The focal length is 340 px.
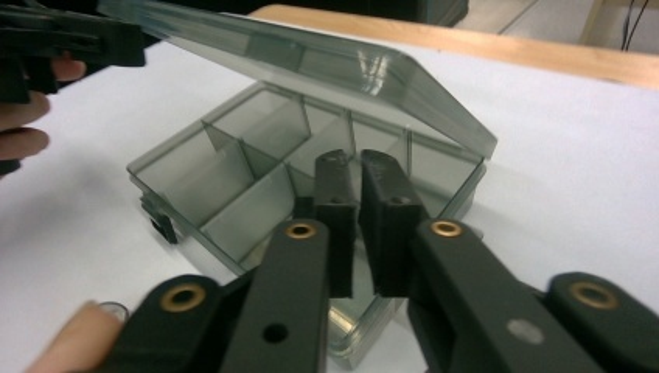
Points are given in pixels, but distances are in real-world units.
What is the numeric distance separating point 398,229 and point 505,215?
159 mm

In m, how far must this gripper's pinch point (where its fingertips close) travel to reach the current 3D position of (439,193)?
0.124

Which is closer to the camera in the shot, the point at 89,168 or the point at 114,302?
the point at 114,302

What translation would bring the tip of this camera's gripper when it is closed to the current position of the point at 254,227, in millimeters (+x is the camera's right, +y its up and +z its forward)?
(-55, -19, 97)

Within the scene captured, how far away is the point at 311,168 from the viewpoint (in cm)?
22.9

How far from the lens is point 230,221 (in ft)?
0.630

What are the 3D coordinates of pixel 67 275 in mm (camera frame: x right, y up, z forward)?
(-177, -61, 227)

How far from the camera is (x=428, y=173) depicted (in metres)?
0.217

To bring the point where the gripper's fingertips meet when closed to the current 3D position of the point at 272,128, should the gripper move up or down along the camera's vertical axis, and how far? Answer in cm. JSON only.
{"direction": "up", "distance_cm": 5.0}

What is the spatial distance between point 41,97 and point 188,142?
9.4 cm

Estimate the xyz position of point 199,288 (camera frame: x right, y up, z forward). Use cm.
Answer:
(-2.3, -1.8, 6.0)

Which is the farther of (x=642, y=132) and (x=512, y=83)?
(x=512, y=83)

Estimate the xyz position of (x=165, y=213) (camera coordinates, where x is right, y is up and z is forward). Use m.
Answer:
(-0.101, -0.017, 0.208)

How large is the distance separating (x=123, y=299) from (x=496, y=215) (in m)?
0.236

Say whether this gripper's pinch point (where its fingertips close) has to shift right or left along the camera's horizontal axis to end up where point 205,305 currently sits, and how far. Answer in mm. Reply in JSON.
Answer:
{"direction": "left", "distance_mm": 29}

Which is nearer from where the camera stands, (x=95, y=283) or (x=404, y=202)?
(x=404, y=202)

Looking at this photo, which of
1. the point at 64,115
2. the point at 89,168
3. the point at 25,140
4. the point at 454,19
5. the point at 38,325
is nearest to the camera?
the point at 38,325

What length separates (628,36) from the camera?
114.9 centimetres

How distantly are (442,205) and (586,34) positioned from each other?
1514 mm

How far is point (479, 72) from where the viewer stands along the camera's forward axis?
0.322 m

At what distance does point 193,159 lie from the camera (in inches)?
10.46

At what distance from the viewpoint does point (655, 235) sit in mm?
182

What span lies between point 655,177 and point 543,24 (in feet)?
7.042

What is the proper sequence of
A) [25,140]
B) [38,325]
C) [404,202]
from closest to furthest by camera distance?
[404,202] → [38,325] → [25,140]

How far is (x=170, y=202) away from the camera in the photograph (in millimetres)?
212

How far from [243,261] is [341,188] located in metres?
0.147

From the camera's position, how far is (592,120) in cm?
25.2
